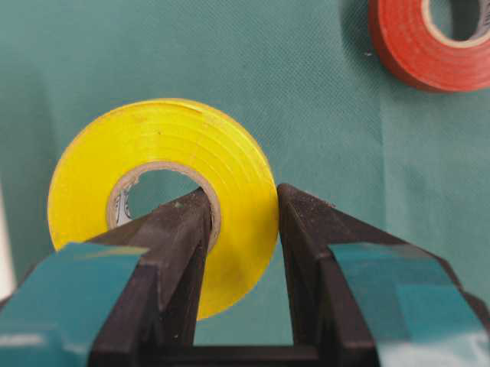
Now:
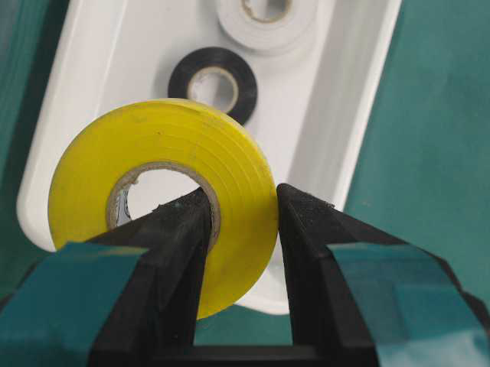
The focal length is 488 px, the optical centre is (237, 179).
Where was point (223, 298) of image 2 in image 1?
moved
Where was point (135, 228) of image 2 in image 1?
on the gripper
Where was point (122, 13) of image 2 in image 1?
out of view
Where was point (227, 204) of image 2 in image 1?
moved
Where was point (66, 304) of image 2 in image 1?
on the gripper
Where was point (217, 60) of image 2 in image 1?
out of view
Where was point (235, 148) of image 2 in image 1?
moved
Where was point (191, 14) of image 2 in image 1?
out of view
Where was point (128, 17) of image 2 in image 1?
out of view
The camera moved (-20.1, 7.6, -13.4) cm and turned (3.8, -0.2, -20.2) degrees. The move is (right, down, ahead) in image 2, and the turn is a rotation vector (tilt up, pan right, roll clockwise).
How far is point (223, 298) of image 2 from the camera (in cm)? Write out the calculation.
Match in image 1: it moved, so can't triangulate
Estimated depth ~ 16.0 cm
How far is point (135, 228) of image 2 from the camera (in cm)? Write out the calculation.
Match in image 1: it moves with the camera, so can't triangulate
Estimated depth ~ 11.7 cm
